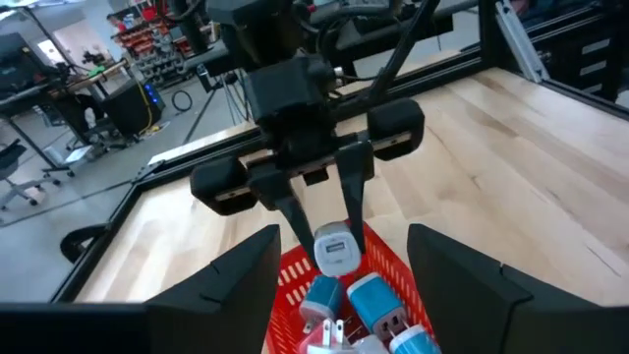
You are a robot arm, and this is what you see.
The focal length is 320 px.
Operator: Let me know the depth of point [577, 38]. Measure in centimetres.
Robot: ~54.6 centimetres.
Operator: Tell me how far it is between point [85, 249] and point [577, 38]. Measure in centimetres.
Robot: ~88.0 centimetres.
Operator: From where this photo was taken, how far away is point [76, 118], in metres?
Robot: ~3.645 metres.
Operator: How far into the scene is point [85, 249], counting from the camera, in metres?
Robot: ~0.481 metres.
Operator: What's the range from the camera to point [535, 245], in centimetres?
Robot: ~27.0 centimetres.
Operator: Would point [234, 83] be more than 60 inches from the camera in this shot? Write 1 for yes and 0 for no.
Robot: 0
